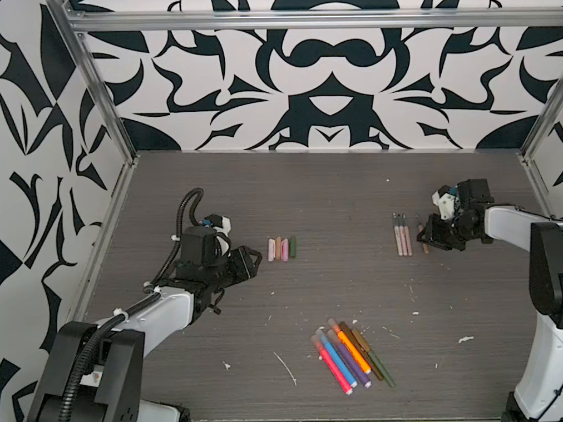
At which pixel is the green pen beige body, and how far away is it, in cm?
(397, 231), 104.6 cm
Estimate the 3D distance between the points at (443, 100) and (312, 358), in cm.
75.1
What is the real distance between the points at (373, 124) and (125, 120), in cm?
70.1
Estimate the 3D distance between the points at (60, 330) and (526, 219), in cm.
65.6
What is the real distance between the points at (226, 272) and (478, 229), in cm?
48.6
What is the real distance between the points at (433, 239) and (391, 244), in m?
0.13
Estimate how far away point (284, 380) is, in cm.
83.7
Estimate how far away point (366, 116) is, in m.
1.18
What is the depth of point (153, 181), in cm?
121.8
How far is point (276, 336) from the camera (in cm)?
89.8
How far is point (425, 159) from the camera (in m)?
1.24
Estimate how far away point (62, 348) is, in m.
0.46
